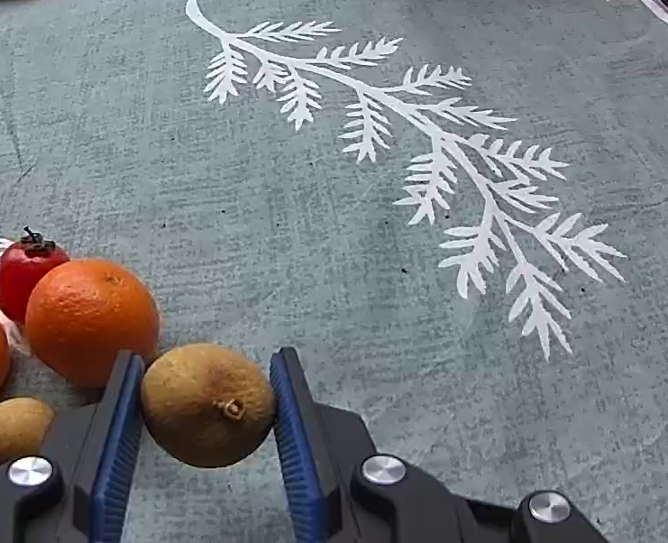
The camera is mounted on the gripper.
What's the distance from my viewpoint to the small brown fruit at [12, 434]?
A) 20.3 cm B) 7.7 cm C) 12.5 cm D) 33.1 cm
C
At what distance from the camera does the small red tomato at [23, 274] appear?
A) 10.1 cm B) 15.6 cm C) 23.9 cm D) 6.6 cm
B
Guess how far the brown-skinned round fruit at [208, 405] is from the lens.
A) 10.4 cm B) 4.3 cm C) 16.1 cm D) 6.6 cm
A
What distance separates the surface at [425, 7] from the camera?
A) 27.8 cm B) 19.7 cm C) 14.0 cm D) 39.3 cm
A
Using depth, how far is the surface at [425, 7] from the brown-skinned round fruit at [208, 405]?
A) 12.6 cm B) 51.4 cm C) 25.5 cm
C
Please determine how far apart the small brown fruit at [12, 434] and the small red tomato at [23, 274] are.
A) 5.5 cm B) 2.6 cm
A
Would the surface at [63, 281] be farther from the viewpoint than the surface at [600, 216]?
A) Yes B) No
B
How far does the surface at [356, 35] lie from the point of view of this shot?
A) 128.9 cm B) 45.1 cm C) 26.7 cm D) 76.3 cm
C
